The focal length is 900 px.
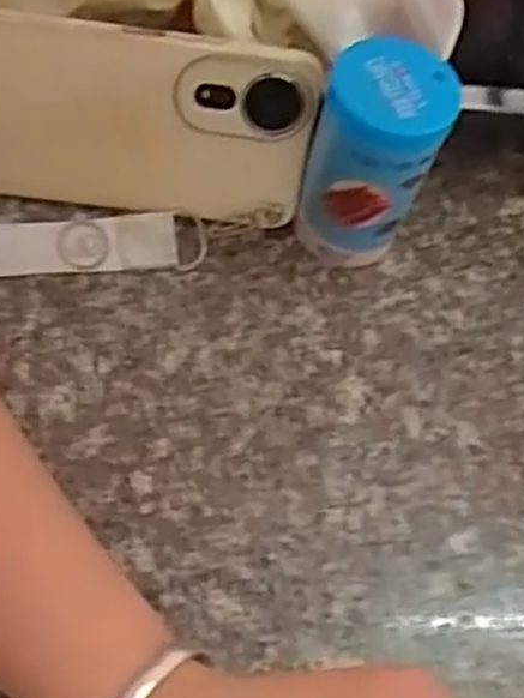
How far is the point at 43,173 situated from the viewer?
381 mm

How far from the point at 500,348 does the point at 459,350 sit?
0.019 m

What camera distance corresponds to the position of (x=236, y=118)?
1.205 feet

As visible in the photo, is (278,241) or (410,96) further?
(278,241)

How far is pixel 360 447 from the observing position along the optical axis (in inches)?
14.15

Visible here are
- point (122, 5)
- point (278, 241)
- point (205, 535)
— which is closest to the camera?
point (205, 535)

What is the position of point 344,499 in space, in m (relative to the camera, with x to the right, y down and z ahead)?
(0.032, 0.058, 0.348)

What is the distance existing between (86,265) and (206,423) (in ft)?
0.286

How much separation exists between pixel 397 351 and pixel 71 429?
14.0cm

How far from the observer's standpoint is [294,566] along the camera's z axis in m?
0.332

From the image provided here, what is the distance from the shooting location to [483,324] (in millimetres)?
399

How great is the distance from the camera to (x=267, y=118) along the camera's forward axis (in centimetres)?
36.6

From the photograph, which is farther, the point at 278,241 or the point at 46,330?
the point at 278,241

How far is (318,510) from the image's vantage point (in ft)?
1.129

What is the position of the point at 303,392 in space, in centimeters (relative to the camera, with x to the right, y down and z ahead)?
(1.7, 1.8, 36.8)

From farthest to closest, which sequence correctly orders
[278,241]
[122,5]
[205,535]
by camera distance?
1. [278,241]
2. [122,5]
3. [205,535]

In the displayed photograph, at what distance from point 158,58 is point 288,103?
0.054 m

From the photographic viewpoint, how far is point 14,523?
25.8 centimetres

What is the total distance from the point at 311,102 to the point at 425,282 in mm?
96

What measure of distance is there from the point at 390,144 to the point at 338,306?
0.273ft

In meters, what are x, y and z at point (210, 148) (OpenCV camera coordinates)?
(-0.022, -0.084, 0.375)

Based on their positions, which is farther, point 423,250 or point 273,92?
point 423,250

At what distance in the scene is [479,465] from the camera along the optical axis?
1.199 ft
